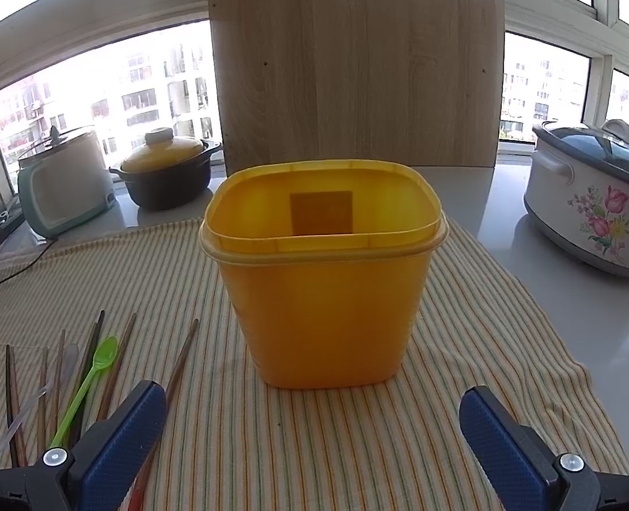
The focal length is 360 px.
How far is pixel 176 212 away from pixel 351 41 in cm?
41.4

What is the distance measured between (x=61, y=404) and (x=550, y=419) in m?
0.416

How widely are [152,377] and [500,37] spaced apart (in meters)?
0.784

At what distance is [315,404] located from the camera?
0.250 metres

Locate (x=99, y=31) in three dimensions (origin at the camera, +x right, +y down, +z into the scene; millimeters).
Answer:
(-400, -434, 480)

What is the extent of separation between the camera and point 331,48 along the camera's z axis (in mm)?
537

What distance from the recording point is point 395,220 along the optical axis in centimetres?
26.9

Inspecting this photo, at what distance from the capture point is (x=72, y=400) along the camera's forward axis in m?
0.242

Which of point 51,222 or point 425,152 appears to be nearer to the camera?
point 51,222

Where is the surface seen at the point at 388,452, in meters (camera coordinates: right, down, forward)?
(0.051, 0.134, 0.212)

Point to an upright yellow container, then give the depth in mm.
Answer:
(321,277), 185 mm

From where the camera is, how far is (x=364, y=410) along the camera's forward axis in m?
0.243

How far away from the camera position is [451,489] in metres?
0.183

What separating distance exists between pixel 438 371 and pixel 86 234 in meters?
0.550

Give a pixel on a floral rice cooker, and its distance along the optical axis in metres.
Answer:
(607, 205), 0.314 metres

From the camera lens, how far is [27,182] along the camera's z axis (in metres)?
0.419

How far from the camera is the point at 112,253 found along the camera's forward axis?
43.7 cm

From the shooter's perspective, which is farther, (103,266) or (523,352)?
(103,266)

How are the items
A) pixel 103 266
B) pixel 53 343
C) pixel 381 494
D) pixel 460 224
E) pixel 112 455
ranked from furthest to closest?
1. pixel 460 224
2. pixel 103 266
3. pixel 53 343
4. pixel 381 494
5. pixel 112 455
